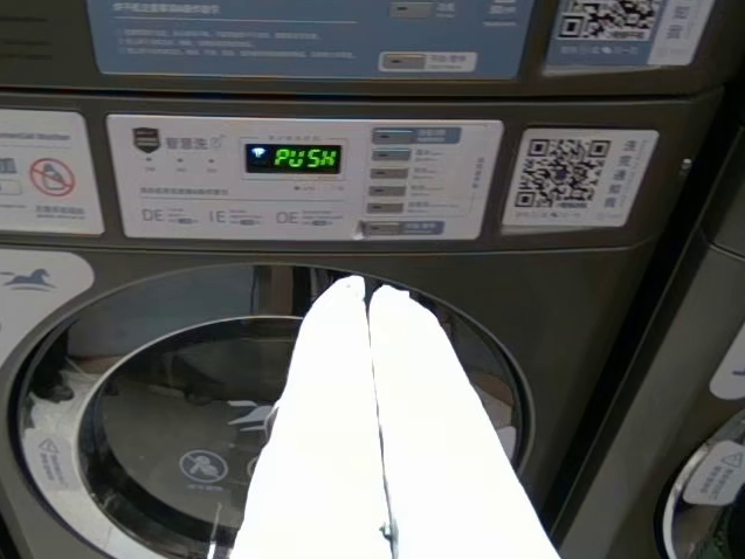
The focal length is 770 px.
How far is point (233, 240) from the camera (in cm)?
61.2
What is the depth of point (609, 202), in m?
0.605
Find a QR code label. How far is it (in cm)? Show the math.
Pixel: (579, 164)
Edge pixels: (512, 180), (641, 180)
Apparent size = 641 - 512 = 129 px
Real size ≈ 10.1 cm
Depth = focal length · real size / apparent size = 770 · 10.1 / 129 = 60.3 cm
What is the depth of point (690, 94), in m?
0.544
